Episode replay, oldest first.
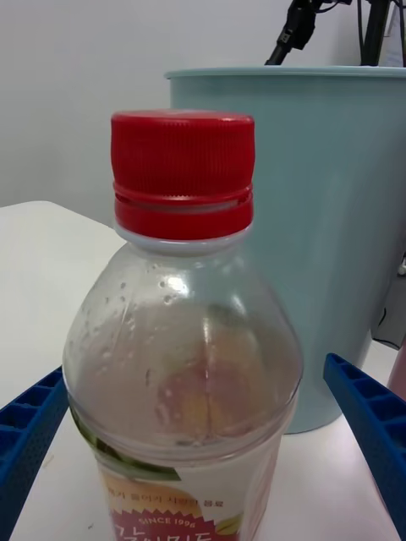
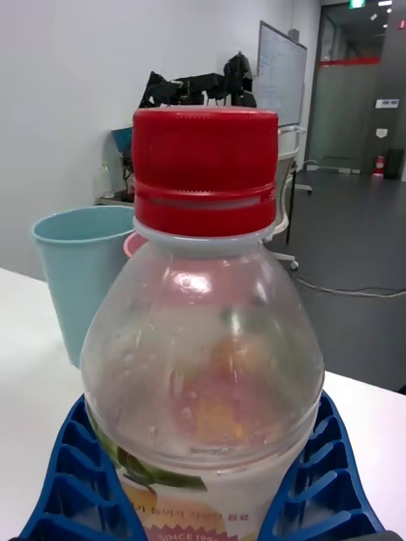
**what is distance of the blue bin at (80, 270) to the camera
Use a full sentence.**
The z-distance from the camera to the blue bin at (80, 270) is 16.8 inches.

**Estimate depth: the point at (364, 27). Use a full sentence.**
The photo places the point at (364, 27) at a depth of 209.2 inches.

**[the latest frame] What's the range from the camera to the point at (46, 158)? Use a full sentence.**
The z-distance from the camera to the point at (46, 158) is 64.8 inches.

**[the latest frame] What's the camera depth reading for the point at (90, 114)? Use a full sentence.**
The photo places the point at (90, 114) at a depth of 71.3 inches.

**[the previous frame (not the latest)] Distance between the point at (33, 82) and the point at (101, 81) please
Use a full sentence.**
A straight line from the point at (33, 82) to the point at (101, 81) would be 10.2 inches long.

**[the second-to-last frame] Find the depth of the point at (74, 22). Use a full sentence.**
The z-distance from the camera to the point at (74, 22) is 44.1 inches.

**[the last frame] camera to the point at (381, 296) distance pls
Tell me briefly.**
The point at (381, 296) is at a depth of 89.9 inches.

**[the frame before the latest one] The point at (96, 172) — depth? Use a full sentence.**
The camera sees the point at (96, 172) at a depth of 54.0 inches.

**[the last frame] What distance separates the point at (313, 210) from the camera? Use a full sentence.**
As far as I can tell, the point at (313, 210) is 164.1 inches from the camera.

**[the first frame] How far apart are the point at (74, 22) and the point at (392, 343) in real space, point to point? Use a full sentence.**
The straight-line distance between the point at (74, 22) and the point at (392, 343) is 53.9 inches.

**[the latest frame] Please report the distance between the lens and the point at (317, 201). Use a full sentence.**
The point at (317, 201) lies at roughly 176.8 inches from the camera.

